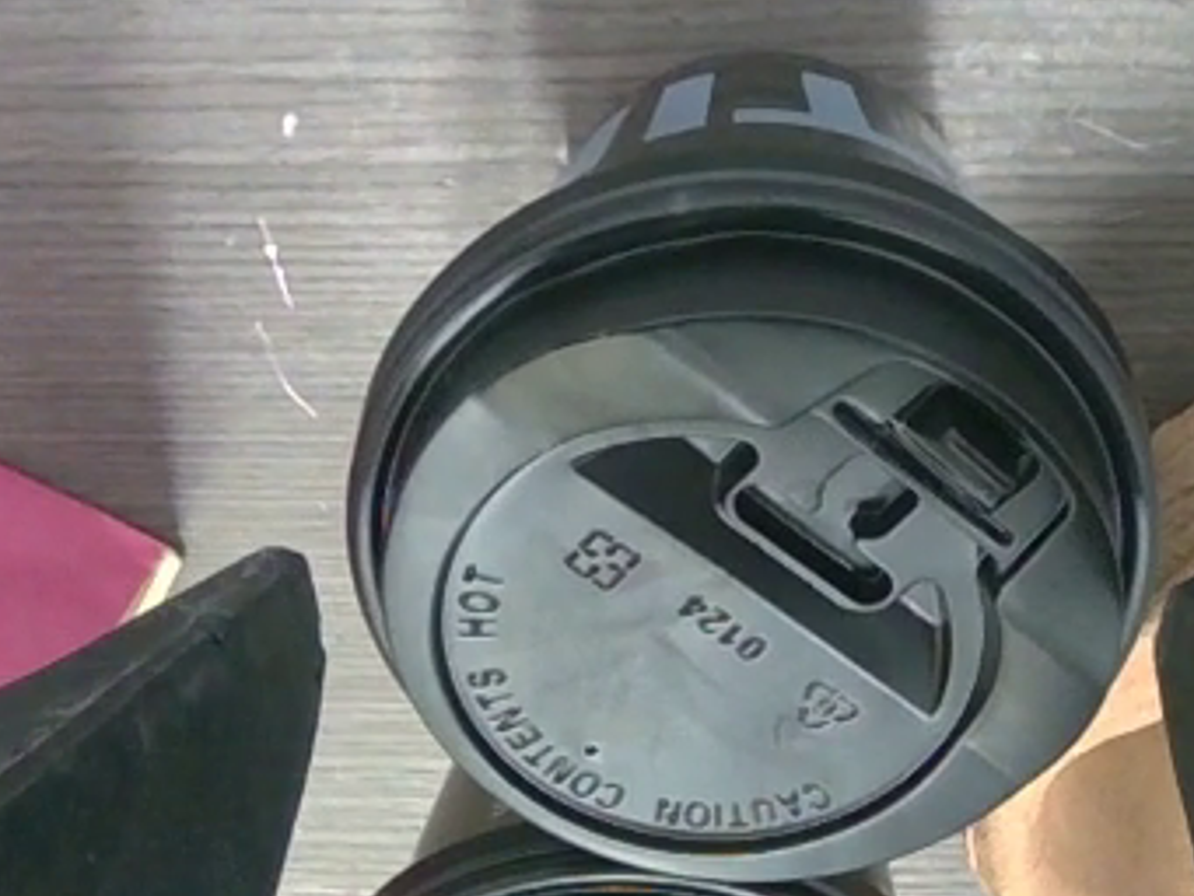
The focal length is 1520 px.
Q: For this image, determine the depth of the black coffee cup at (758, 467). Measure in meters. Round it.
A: About 0.14 m
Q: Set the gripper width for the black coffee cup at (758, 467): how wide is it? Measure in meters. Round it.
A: About 0.08 m
